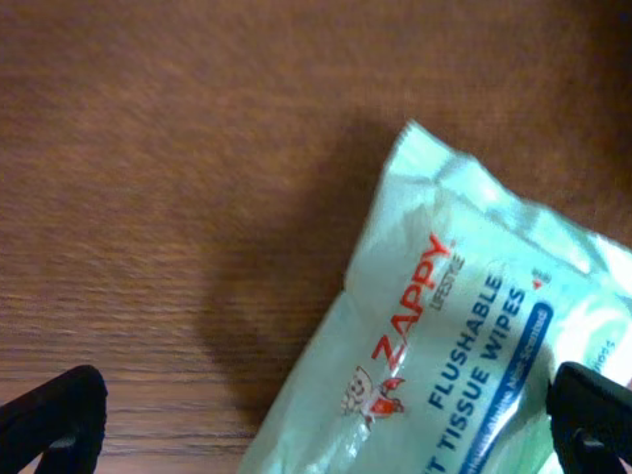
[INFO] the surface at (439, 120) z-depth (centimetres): 13.6
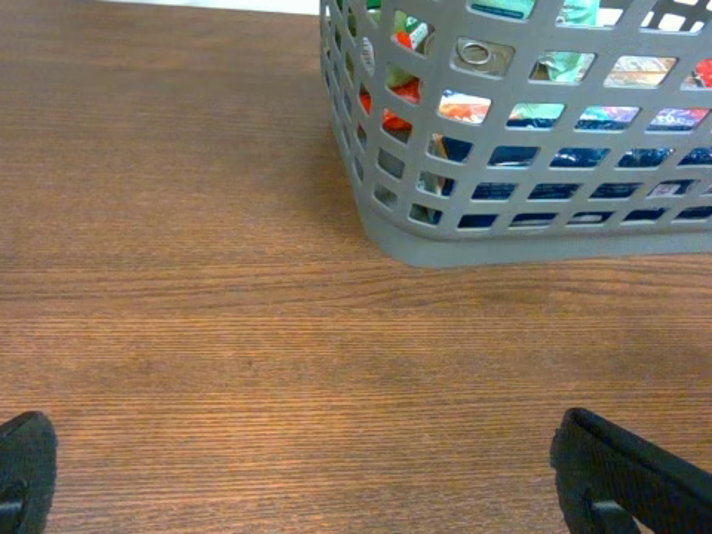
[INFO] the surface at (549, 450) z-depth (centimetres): 9.3
